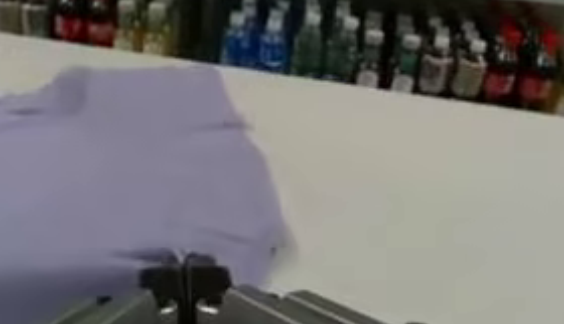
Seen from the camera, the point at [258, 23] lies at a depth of 155.0 centimeters.
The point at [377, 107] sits 64.0 centimeters from the camera.
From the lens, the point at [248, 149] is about 53.4 centimeters away.
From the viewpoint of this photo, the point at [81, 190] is 45.1 centimeters away.
